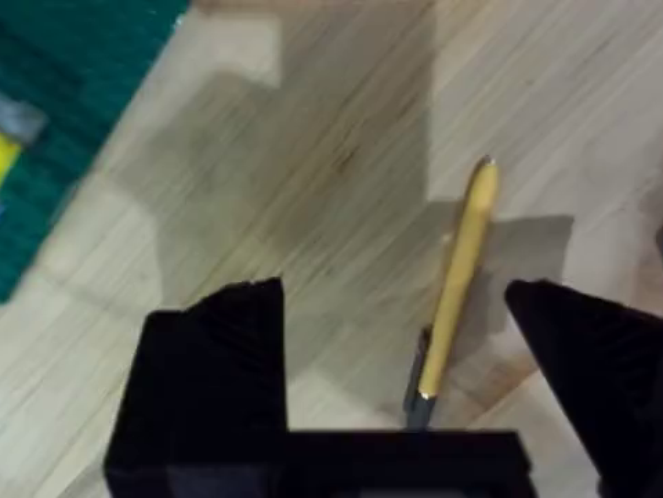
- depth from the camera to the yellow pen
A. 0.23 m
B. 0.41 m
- A. 0.23 m
